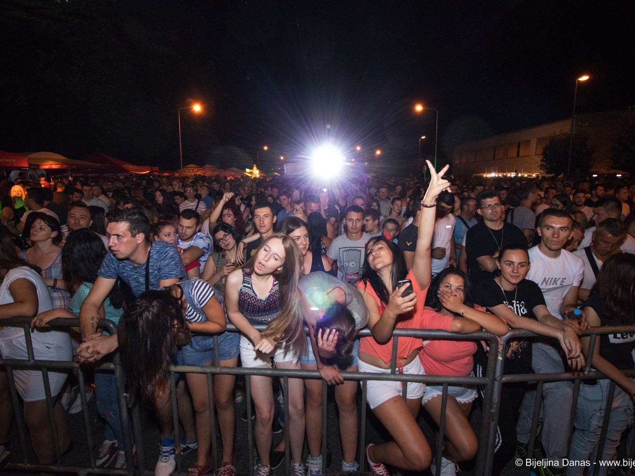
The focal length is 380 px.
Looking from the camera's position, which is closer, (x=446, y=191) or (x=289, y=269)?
(x=289, y=269)

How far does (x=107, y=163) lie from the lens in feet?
67.0

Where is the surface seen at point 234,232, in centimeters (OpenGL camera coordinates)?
(-108, 7, -490)

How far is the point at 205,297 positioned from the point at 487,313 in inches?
86.7

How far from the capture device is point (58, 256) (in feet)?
14.1

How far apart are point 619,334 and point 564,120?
50364 mm

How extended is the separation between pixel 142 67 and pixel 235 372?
38.7 metres

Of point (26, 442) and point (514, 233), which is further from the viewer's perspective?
point (514, 233)

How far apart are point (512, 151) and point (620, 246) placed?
5833 cm

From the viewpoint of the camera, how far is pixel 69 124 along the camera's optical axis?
3271 centimetres

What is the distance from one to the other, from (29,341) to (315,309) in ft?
7.25

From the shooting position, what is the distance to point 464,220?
22.3 feet

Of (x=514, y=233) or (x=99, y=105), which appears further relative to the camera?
(x=99, y=105)

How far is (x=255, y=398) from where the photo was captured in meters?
3.14

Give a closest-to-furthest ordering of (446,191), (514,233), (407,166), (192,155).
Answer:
(514,233) → (446,191) → (192,155) → (407,166)

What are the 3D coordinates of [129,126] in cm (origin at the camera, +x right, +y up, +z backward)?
(-1738, 1025, -3519)

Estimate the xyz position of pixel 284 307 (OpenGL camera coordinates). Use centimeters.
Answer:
(-27, -56, -306)

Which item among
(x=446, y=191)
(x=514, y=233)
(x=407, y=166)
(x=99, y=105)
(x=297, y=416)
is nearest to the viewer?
(x=297, y=416)

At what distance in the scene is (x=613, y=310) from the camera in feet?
10.00

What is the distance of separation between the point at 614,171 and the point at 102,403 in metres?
45.4

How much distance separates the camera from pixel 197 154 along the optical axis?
4660 cm

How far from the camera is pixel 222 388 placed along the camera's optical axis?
3.19 m

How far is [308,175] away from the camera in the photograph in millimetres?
28935
